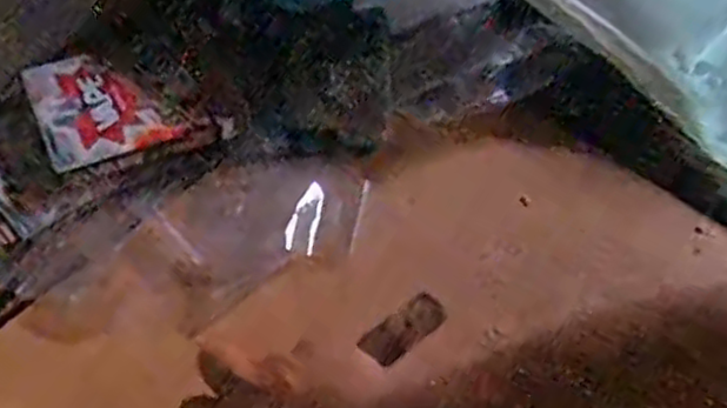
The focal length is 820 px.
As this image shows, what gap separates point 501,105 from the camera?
0.749m

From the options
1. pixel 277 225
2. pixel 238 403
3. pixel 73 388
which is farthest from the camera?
pixel 277 225

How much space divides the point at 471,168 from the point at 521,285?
4.26 inches

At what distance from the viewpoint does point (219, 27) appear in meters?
0.734

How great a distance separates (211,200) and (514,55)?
30.2cm

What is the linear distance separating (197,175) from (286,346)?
16.7 cm

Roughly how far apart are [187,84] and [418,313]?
33.8 centimetres

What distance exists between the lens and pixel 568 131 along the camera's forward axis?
74.4cm

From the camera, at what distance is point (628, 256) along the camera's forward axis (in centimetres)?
69.8

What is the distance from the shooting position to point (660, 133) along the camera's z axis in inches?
28.90

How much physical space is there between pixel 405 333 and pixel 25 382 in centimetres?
29.2

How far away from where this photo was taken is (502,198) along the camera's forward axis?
27.89 inches

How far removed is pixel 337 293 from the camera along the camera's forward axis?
2.158ft

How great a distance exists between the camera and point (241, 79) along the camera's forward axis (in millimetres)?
729

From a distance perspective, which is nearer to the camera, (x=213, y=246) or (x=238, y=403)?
(x=238, y=403)

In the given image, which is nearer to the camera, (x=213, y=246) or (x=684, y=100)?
(x=213, y=246)

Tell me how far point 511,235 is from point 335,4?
25.6cm

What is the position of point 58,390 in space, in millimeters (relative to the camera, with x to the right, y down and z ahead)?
(-218, 133, 602)

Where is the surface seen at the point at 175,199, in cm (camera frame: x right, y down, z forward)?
(-15.3, -0.4, 67.7)

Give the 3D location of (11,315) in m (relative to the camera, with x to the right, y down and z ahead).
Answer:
(-0.268, 0.085, 0.640)

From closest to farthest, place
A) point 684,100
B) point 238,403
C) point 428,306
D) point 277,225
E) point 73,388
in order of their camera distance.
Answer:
point 238,403, point 428,306, point 73,388, point 277,225, point 684,100

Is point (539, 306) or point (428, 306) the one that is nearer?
point (428, 306)

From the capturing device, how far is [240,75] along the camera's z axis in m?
0.730
